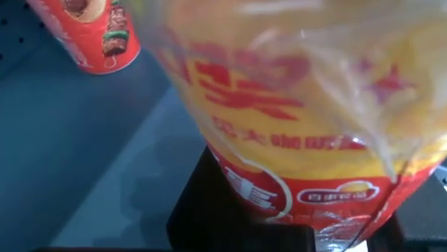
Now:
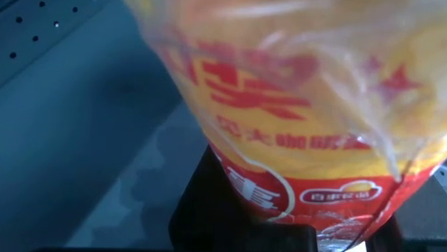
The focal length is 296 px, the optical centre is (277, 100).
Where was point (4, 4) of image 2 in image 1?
out of view
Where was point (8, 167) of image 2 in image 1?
out of view
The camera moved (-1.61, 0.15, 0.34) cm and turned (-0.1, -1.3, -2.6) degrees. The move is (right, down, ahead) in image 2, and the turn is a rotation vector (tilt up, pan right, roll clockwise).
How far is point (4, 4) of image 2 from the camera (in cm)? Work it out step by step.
Match in image 1: out of view, so can't triangulate
Depth ≈ 25.3 cm
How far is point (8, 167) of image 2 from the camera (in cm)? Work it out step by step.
Match in image 1: out of view, so can't triangulate
Depth ≈ 22.5 cm
